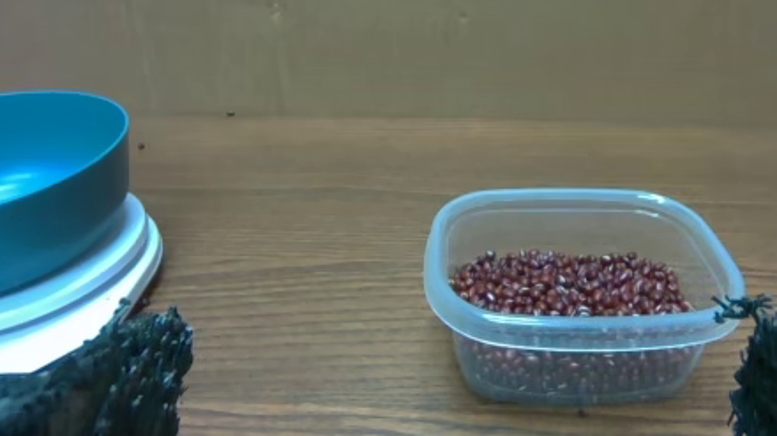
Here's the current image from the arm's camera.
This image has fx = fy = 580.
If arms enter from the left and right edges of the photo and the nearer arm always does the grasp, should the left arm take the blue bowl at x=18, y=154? Yes
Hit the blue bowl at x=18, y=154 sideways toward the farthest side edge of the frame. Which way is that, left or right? Right
